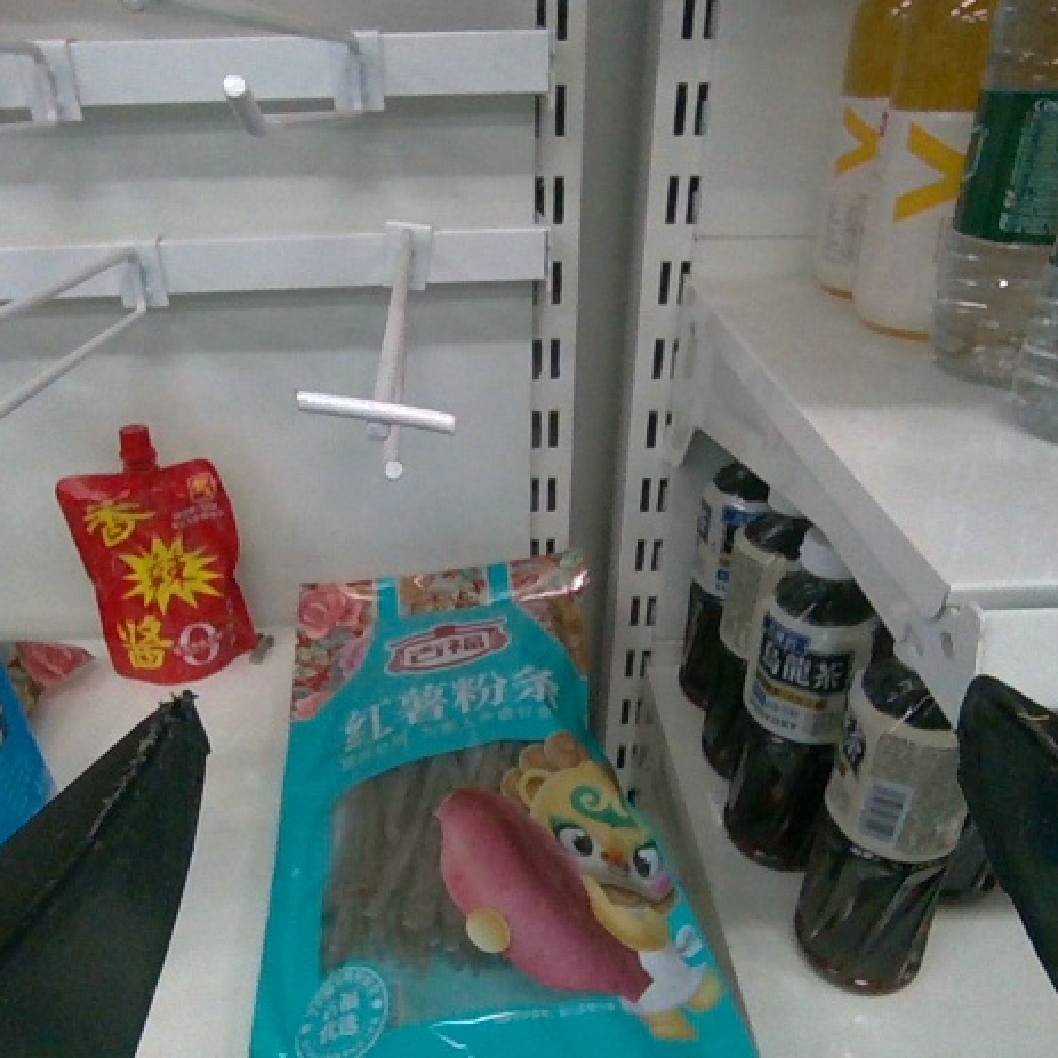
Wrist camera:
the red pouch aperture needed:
0.094 meters.
